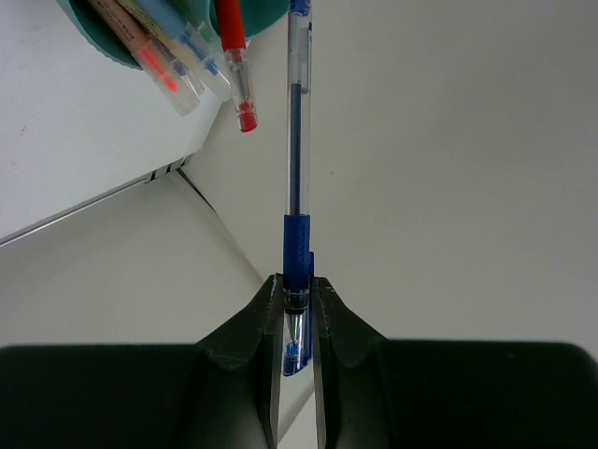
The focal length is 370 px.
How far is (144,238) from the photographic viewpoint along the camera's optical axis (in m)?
0.601

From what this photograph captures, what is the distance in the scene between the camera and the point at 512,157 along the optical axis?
301 mm

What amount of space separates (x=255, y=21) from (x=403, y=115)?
0.688 feet

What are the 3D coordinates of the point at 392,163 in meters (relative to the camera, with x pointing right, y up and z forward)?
(0.100, 0.061, 0.379)

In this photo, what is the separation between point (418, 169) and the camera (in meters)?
0.363

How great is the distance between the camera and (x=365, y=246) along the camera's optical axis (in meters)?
0.461

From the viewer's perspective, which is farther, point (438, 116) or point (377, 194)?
point (377, 194)

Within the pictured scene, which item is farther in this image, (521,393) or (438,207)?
(438,207)

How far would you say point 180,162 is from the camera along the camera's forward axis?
0.635 metres

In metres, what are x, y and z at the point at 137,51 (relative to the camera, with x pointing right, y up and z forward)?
(-0.074, 0.080, 0.172)

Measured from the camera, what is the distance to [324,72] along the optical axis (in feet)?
1.250

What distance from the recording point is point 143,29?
0.169 m

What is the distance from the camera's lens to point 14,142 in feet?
0.998

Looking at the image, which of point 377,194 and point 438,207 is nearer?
point 438,207

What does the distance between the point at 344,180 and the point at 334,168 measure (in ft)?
0.059

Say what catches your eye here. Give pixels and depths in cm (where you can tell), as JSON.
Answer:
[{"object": "teal cup", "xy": [271, 13]}, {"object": "blue pen", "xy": [297, 178], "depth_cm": 14.2}, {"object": "orange marker", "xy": [154, 61], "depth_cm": 17.7}, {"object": "red pen", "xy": [234, 56], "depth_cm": 16.0}]

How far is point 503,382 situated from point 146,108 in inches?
16.78

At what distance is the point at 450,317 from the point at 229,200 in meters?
0.381
